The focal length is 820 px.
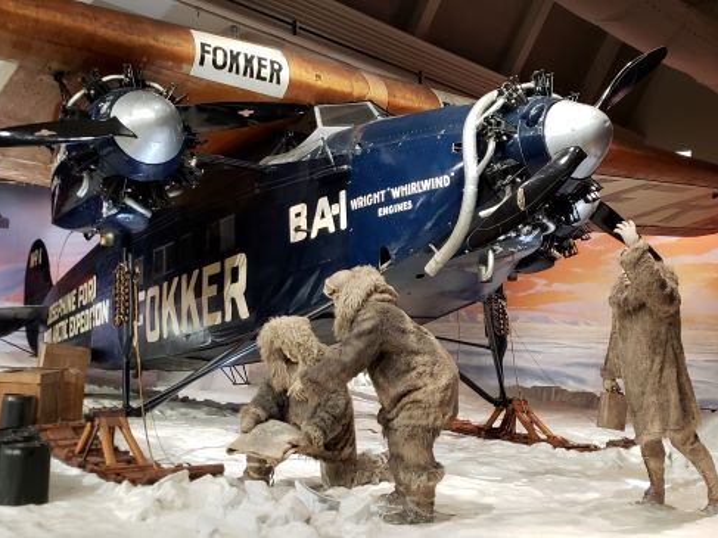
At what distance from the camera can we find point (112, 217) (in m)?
5.89

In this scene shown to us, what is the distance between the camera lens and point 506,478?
4.88 metres

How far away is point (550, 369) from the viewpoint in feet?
36.5

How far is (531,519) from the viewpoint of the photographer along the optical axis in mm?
3629

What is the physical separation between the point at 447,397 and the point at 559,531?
0.70 meters

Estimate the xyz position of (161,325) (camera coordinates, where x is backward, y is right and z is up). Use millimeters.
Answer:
(-7288, -1745, -495)

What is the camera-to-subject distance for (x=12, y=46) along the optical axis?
564 centimetres

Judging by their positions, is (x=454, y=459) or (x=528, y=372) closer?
(x=454, y=459)

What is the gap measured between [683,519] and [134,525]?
7.95 feet

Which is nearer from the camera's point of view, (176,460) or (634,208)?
(176,460)

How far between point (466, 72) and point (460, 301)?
710 centimetres

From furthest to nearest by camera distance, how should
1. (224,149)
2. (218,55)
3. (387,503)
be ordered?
(224,149), (218,55), (387,503)

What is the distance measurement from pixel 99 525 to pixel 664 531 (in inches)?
93.0

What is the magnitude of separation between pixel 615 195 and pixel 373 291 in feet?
21.6

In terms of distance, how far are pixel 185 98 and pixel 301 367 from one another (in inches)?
132

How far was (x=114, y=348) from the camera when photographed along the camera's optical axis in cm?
813

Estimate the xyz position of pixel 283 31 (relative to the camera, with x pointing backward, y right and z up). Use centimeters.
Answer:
(-966, -88, 279)

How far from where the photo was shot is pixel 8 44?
18.4 feet

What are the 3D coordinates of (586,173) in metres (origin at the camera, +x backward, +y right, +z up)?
(-4.70, 1.31, 0.55)

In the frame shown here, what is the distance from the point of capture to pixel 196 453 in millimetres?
5528

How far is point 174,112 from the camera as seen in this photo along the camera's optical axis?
552cm

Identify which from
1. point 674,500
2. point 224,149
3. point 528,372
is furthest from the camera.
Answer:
point 528,372

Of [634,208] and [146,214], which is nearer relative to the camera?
[146,214]
